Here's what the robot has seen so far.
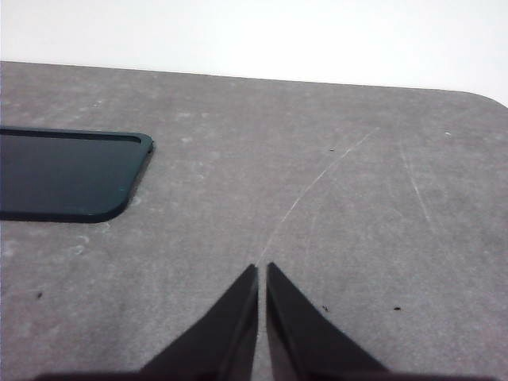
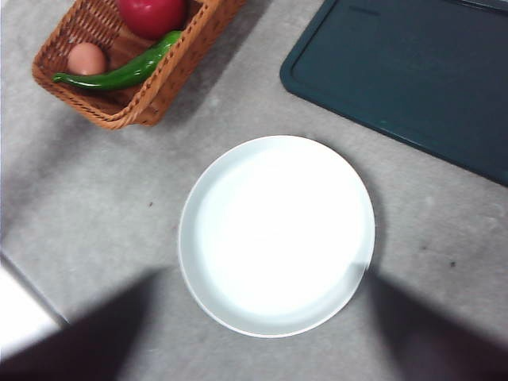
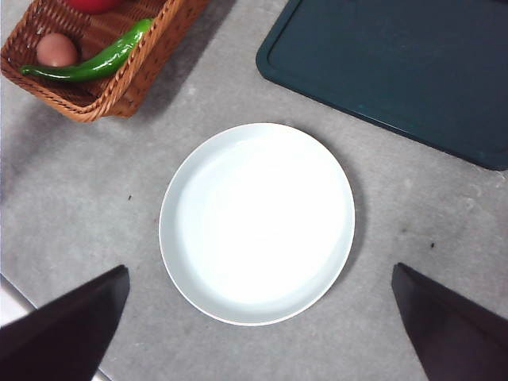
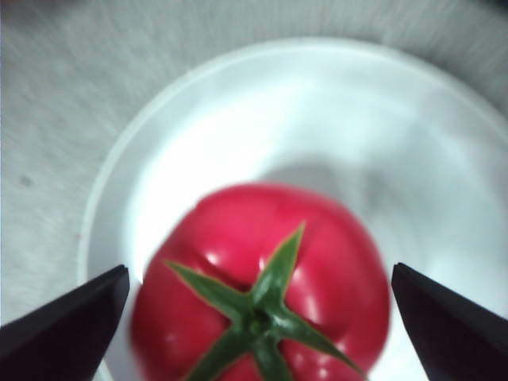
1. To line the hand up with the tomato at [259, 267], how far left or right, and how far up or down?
Left: 0.1 cm, up: 1.6 cm.
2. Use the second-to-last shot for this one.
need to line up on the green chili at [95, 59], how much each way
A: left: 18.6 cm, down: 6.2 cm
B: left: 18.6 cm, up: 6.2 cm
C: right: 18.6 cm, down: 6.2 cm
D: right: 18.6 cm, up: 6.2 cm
B: left: 18.6 cm, up: 6.2 cm
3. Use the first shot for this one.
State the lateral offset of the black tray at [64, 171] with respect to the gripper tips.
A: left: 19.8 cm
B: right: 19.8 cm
A: left: 19.8 cm
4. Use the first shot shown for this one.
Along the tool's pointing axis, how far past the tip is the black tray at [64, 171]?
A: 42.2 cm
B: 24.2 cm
B: 24.2 cm
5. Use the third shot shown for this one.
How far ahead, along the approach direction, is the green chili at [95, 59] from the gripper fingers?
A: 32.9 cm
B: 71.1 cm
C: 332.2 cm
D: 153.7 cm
A: 32.9 cm
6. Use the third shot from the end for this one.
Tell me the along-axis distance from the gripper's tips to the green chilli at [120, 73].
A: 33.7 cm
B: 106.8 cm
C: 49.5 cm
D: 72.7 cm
A: 33.7 cm
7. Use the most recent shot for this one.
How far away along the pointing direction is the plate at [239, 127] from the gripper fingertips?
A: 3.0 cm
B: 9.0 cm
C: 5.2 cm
C: 5.2 cm
